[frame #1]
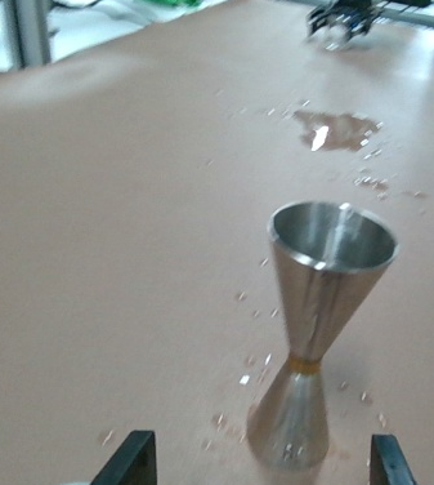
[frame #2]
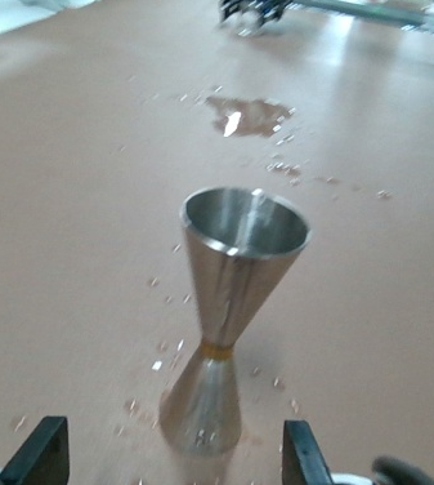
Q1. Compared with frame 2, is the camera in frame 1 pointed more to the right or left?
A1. left

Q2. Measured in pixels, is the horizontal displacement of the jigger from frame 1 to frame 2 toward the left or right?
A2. left

